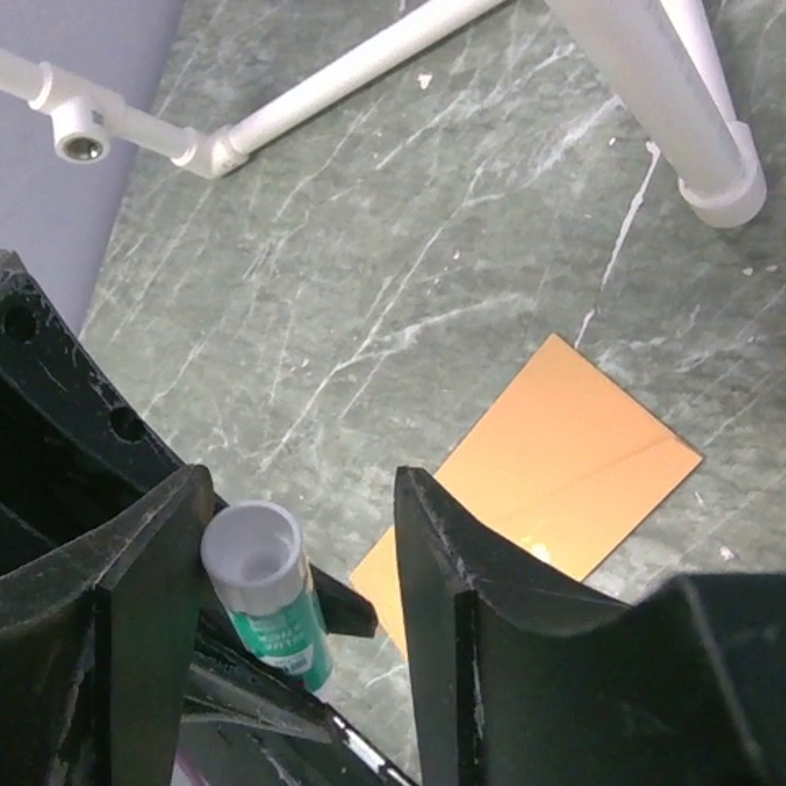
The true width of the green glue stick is 17 mm.
